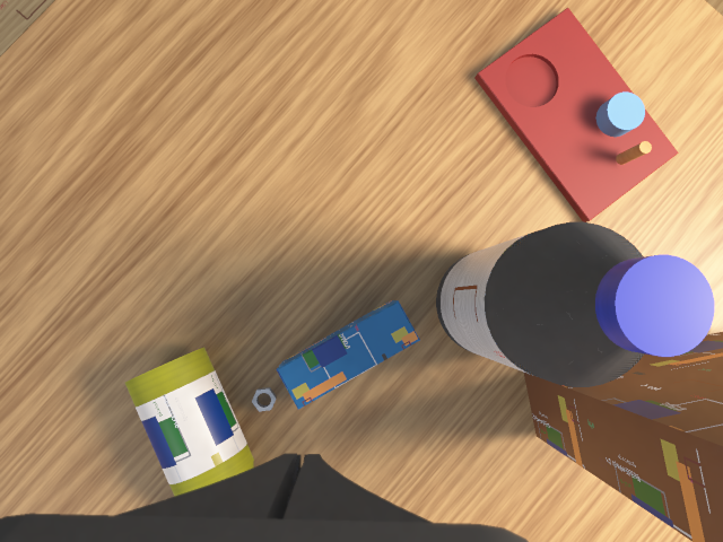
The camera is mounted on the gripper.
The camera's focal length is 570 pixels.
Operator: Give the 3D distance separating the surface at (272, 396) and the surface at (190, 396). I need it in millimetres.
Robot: 55
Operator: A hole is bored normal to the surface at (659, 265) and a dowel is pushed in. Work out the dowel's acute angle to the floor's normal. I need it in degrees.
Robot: 0
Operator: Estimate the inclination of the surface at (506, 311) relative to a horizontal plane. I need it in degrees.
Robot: 63
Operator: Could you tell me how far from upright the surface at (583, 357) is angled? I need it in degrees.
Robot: 27
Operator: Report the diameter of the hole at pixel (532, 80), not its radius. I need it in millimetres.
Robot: 34
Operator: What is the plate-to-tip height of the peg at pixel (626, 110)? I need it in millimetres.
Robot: 15
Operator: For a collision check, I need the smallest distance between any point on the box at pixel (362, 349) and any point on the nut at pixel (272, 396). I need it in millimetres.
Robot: 14
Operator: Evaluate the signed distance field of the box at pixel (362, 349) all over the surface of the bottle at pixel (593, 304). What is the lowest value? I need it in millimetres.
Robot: 21
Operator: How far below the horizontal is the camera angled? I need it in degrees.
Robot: 86
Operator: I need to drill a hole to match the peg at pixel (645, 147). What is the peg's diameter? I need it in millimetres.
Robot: 7
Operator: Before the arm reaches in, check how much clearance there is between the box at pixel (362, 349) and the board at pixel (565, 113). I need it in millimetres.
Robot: 130
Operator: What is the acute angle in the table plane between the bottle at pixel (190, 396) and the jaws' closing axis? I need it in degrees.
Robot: 64
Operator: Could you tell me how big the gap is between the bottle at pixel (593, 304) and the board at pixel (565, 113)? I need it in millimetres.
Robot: 49
